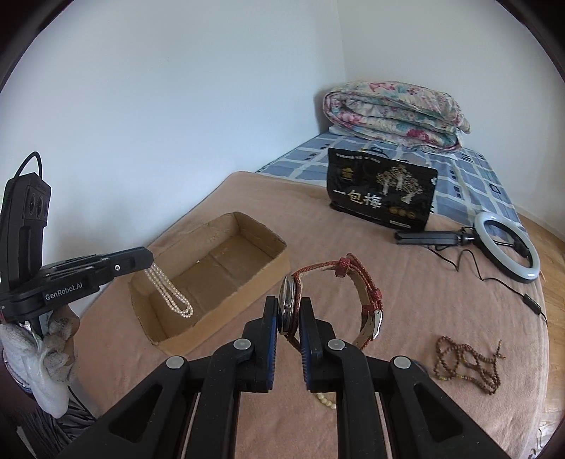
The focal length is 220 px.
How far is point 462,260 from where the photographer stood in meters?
0.346

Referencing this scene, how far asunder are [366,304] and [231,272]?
31.3cm

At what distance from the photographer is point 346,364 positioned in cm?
6.8

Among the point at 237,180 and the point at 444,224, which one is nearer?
the point at 444,224

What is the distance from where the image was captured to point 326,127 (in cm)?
112.4

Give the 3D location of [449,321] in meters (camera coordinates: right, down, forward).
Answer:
(0.271, 0.124, 0.264)

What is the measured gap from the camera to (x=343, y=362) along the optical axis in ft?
0.228

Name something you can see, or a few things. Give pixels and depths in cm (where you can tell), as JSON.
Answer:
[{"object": "red strap", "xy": [367, 286], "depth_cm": 11.5}, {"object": "folded floral quilt", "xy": [396, 113], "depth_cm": 79.5}, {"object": "wristwatch", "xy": [288, 300], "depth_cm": 11.2}, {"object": "brown bead string", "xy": [470, 364]}, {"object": "black printed bag", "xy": [381, 191], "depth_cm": 40.8}, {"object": "open cardboard box", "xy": [247, 279]}]

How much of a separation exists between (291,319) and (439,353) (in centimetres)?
28.0

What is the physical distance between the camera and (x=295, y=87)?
30.75 inches

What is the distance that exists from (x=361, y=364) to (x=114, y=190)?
55.2 centimetres

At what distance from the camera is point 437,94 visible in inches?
24.24

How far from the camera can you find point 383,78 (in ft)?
3.296

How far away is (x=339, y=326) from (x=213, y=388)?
0.275 m

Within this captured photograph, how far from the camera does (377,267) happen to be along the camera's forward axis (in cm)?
37.1

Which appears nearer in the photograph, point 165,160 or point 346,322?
point 346,322

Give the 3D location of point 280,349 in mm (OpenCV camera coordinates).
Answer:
(-5, 147, 284)

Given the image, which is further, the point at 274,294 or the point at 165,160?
the point at 165,160
